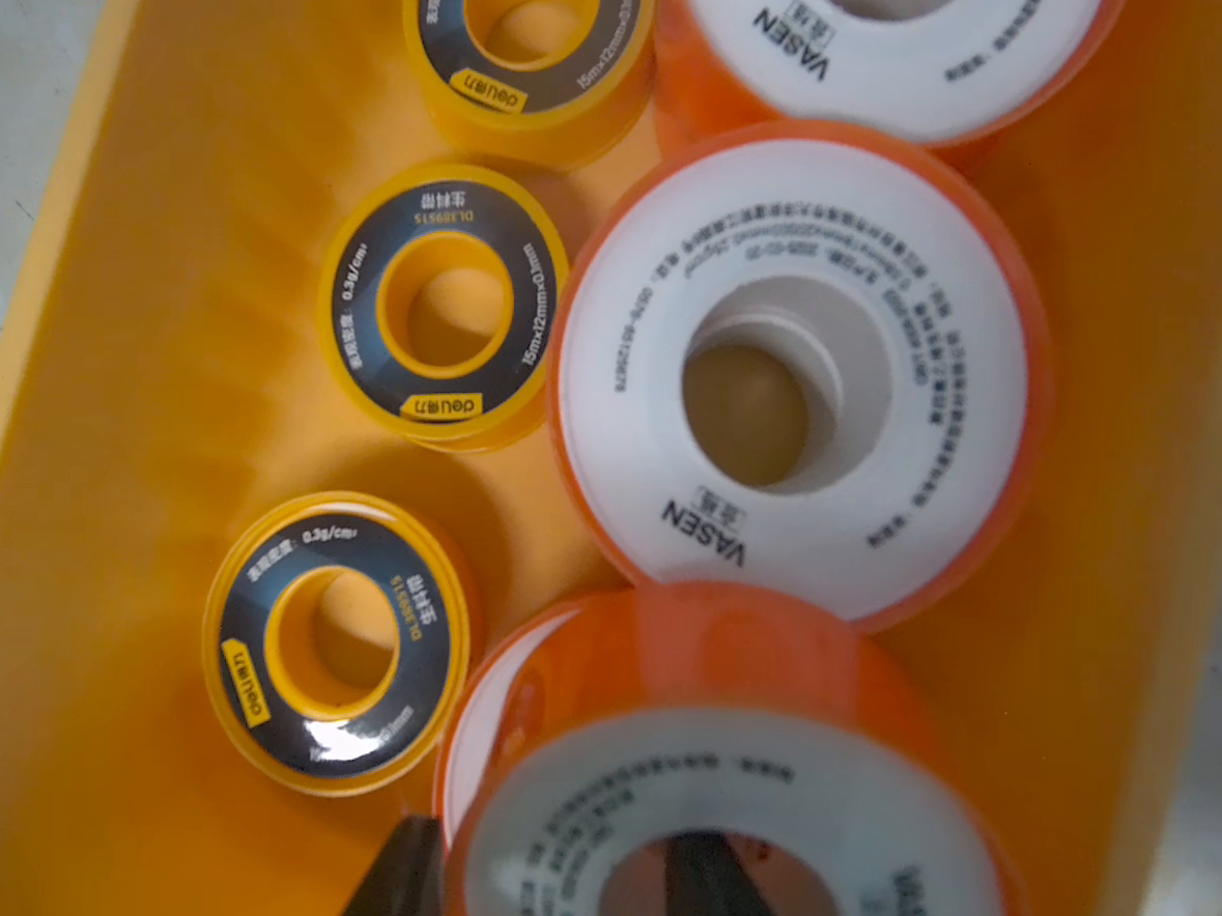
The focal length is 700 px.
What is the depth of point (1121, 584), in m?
0.090
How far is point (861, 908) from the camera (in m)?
0.078
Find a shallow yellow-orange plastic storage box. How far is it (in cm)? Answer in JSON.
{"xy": [118, 886], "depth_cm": 11.5}
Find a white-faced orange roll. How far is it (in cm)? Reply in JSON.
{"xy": [705, 705], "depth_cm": 7.4}
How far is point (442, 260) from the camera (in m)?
0.153
